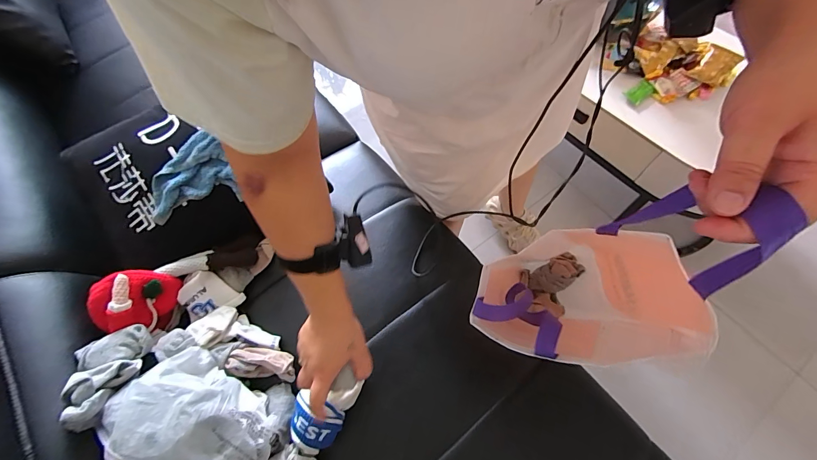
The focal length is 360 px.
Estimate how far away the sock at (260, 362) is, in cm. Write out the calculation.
Opposite edges: (224, 364), (295, 371)
Actual size ≈ 11.3 cm
Size in pixels = sqrt((295 - 224)^2 + (371 - 364)^2) = 71 px
Distance = focal length * actual size / size in pixels = 360 * 11.3 / 71 = 57.3 cm
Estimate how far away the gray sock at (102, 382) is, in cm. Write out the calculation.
Opposite edges: (143, 325), (60, 424)
Actual size ≈ 17.9 cm
Size in pixels = sqrt((143 - 60)^2 + (424 - 325)^2) = 129 px
Distance = focal length * actual size / size in pixels = 360 * 17.9 / 129 = 50.0 cm
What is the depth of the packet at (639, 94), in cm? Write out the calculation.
Opposite edges: (627, 102), (652, 84)
Actual size ≈ 7.7 cm
Size in pixels = sqrt((652 - 627)^2 + (102 - 84)^2) = 31 px
Distance = focal length * actual size / size in pixels = 360 * 7.7 / 31 = 89.4 cm
